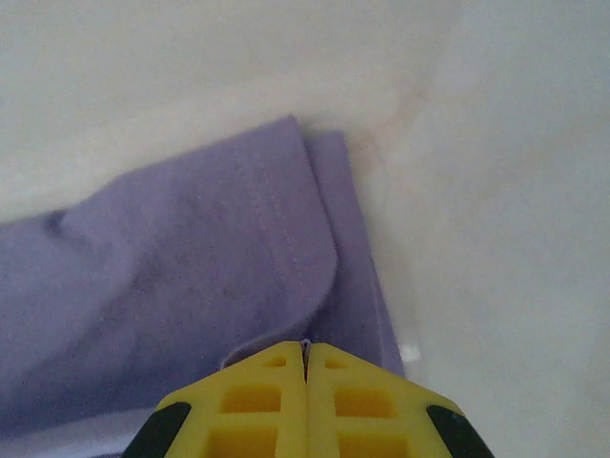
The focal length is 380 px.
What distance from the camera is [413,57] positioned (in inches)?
4.95

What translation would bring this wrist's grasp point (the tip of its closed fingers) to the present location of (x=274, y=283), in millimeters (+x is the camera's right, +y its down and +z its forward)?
(-11, -15, 36)

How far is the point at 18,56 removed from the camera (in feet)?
0.412

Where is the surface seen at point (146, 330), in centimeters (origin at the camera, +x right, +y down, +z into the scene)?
(-5.6, 3.6, 13.2)

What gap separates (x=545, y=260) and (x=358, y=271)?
0.072 meters

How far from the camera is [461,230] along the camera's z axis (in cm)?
13.6

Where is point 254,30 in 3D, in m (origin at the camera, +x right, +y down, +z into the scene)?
(-0.016, -0.066, 0.124)

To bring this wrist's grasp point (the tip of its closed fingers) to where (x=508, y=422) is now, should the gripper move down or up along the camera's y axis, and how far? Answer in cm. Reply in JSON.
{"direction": "down", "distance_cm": 4.4}

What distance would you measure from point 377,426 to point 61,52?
0.146 meters

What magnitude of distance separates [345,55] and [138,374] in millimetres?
133

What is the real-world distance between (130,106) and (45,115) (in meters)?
0.030

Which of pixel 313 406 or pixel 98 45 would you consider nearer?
pixel 313 406

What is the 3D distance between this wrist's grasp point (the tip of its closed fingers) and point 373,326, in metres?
0.041

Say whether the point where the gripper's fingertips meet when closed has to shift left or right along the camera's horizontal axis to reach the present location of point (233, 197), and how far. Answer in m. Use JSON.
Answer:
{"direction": "left", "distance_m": 0.025}

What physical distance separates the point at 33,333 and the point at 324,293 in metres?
0.104

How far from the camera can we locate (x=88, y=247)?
0.430 feet

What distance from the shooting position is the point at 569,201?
13.4cm

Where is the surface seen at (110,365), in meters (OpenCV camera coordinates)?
(-0.069, 0.049, 0.132)

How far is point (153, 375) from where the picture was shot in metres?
0.134

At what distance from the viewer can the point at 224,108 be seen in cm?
12.9

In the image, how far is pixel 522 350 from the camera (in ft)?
0.474

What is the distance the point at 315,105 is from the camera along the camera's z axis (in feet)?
0.422

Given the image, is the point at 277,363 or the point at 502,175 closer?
the point at 277,363

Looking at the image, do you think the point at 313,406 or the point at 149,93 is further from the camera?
the point at 149,93

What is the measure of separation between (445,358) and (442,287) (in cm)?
2.9
